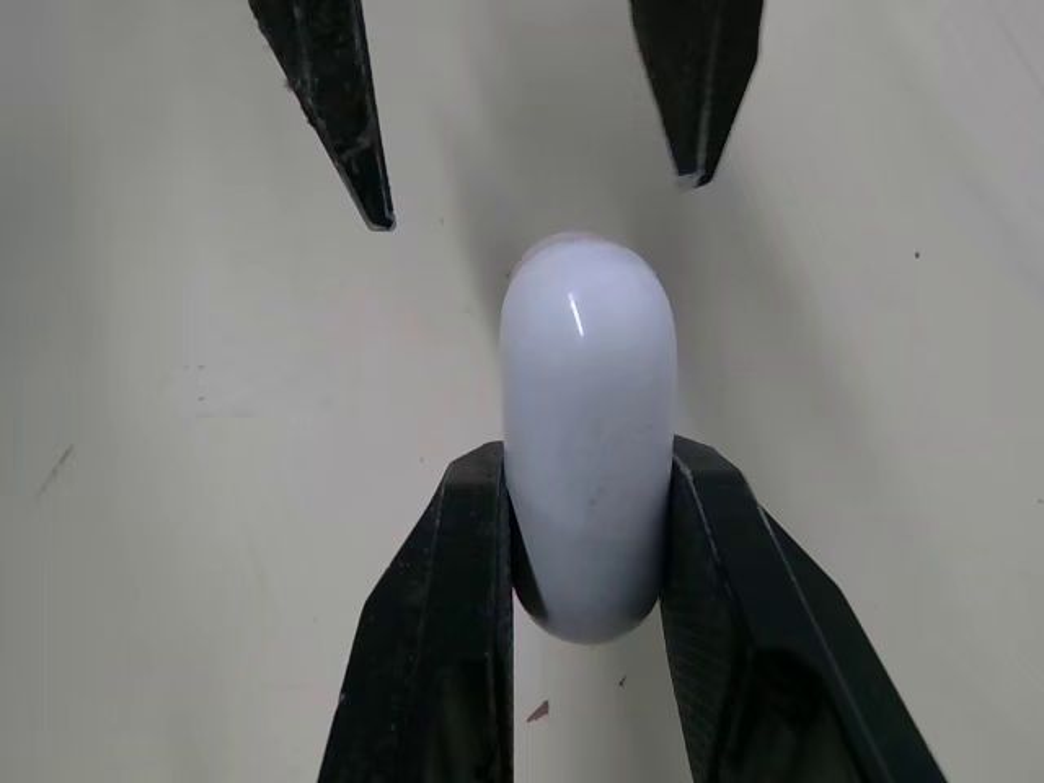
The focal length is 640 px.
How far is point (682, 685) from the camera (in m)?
0.07
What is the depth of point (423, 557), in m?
0.07
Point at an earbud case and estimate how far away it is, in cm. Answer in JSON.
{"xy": [588, 376], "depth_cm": 6.9}
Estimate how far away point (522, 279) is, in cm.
7.6
